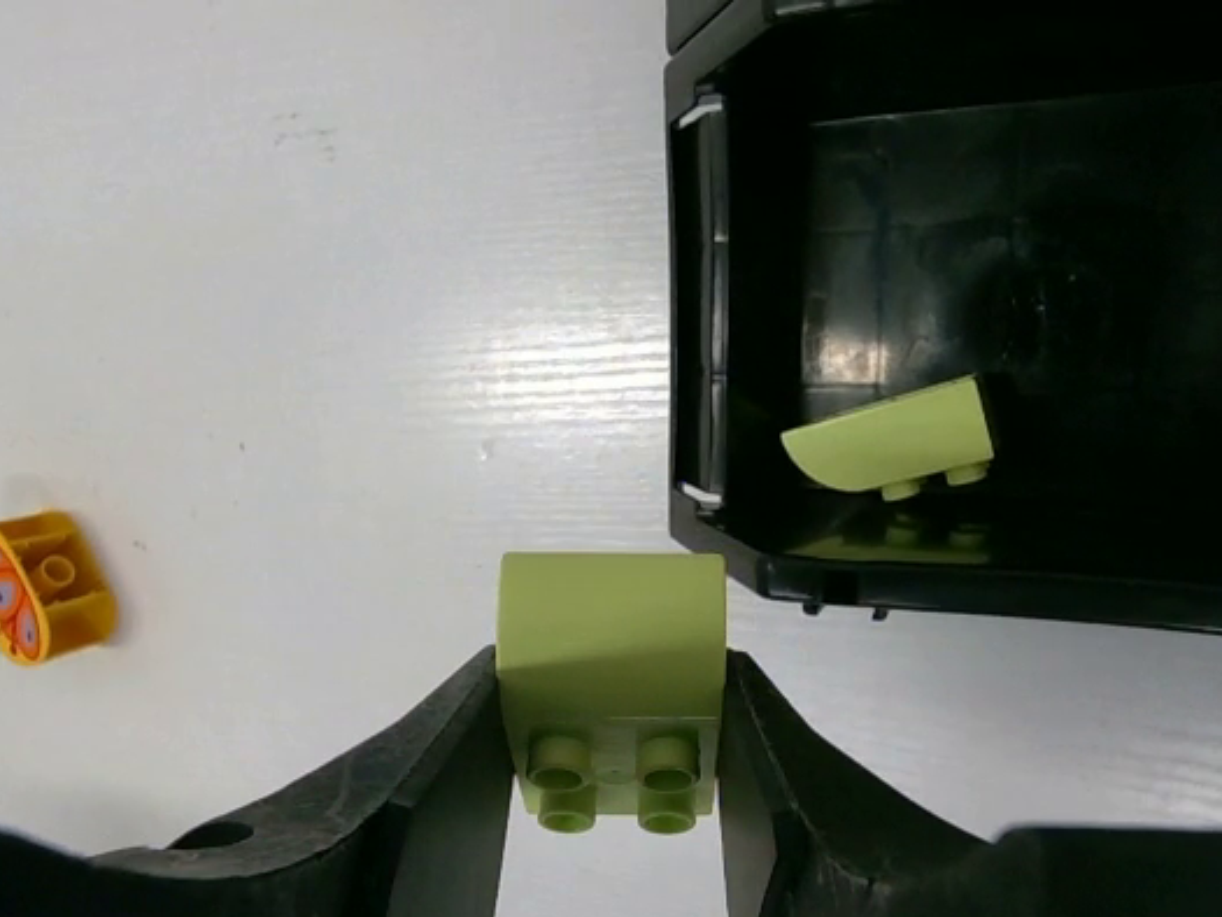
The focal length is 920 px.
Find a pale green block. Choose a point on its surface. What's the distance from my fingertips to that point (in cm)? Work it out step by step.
Where the fingertips would meet: pixel (615, 669), depth ≈ 14.9 cm
Pale green block: pixel (887, 443), depth ≈ 21.7 cm
Forward = object depth - fingertip depth = 21.7 - 14.9 = 6.8 cm
Right of the fingertips ≈ 6.2 cm
Down from the fingertips ≈ -4.5 cm
Total distance = √(forward² + right² + down²) = √(6.8² + 6.2² + (-4.5)²) = 10.2 cm
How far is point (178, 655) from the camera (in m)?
0.38
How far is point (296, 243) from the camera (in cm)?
31.3
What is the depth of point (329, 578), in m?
0.34
